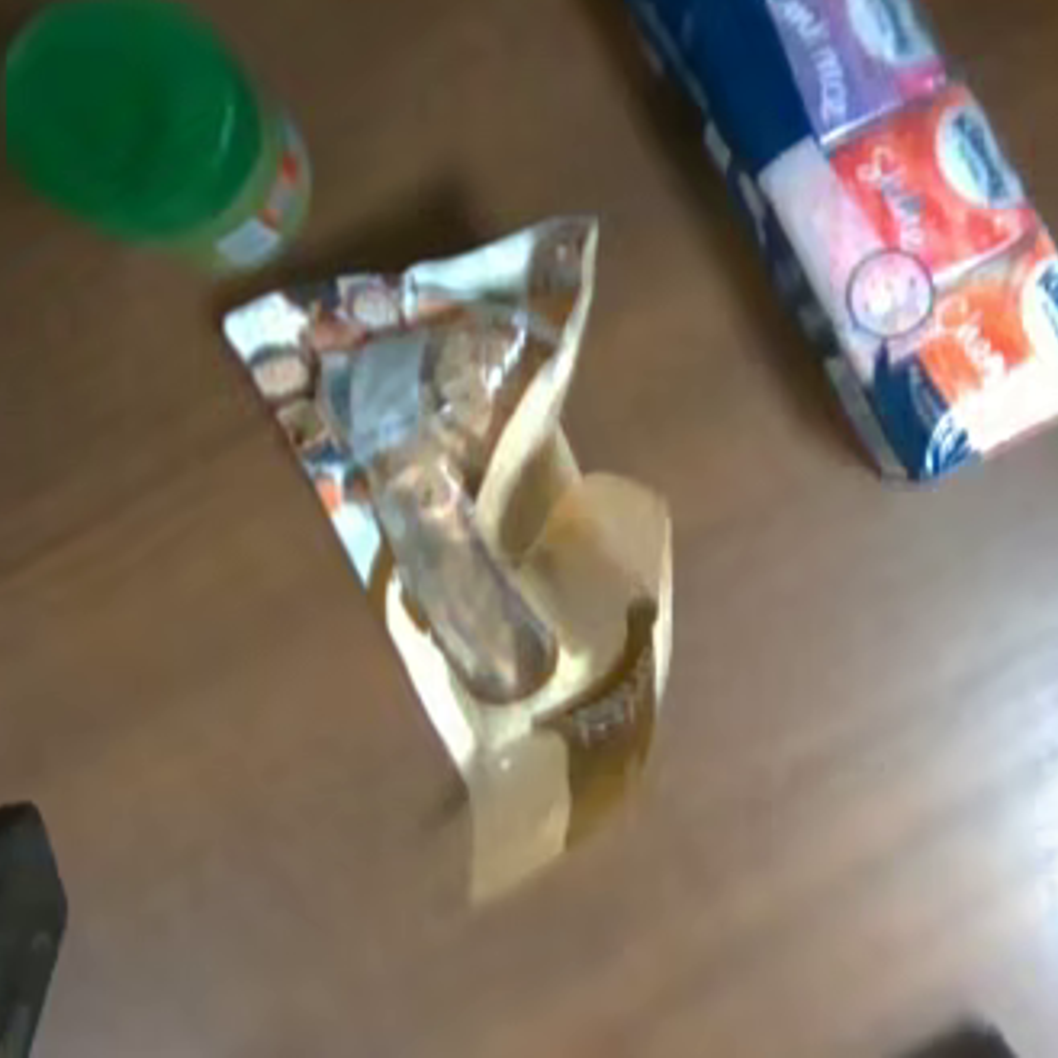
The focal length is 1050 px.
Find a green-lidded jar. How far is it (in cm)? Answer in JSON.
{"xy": [149, 143], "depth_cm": 28.9}
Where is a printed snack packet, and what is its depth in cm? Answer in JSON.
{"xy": [413, 368], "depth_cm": 33.3}
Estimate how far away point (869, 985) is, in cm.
38.5
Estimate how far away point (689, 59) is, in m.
0.331
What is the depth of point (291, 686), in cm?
37.8
